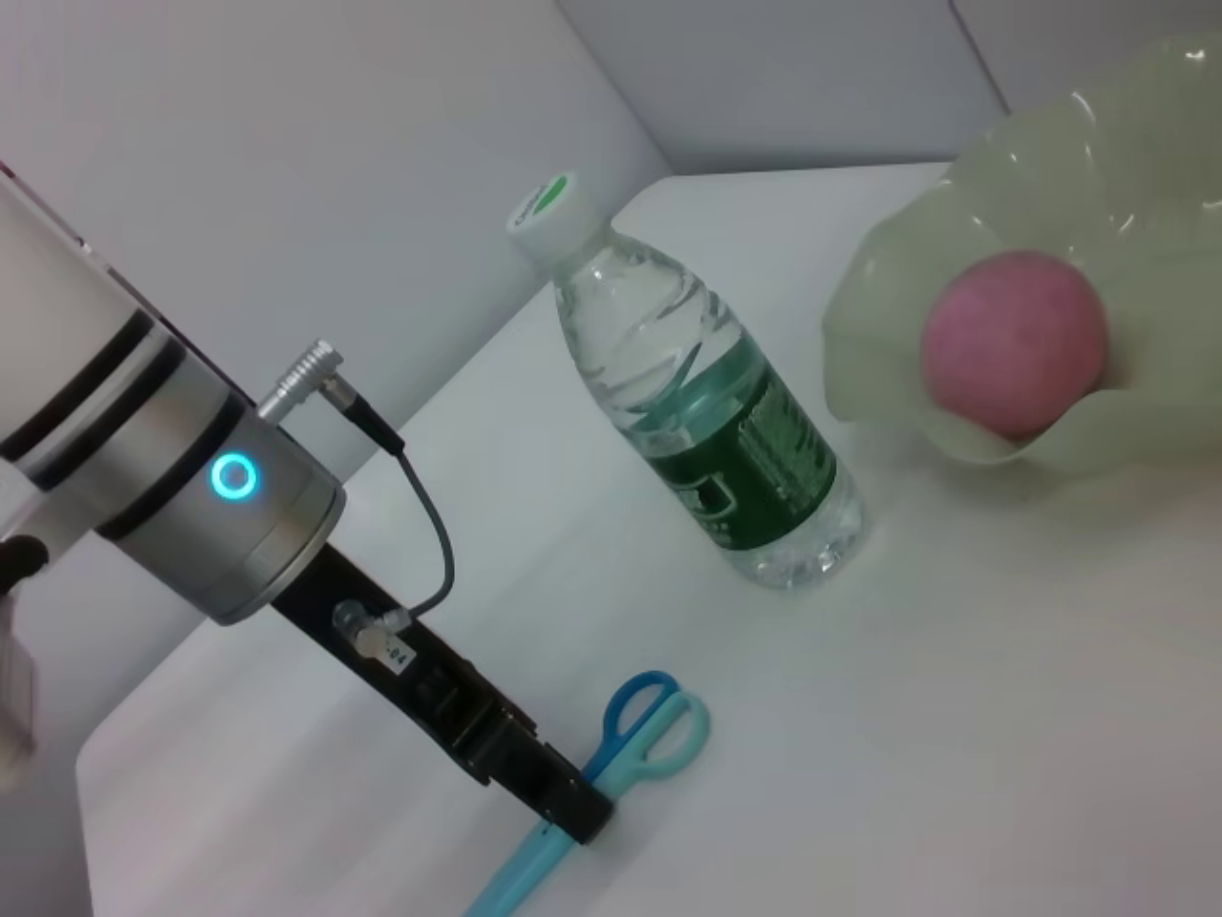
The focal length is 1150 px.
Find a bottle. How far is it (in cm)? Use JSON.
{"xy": [669, 362], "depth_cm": 39.8}
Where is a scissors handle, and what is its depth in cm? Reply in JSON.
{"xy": [631, 765], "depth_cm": 42.6}
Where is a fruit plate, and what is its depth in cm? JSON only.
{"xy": [1100, 180], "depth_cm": 47.8}
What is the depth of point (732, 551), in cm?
44.7
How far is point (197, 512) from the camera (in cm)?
32.9
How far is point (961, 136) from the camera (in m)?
0.611
